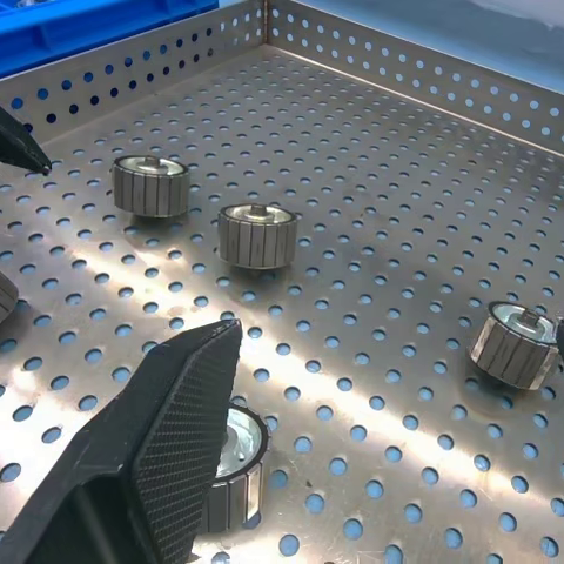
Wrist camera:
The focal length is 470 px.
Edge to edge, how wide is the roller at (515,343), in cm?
3.3
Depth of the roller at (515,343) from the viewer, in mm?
193
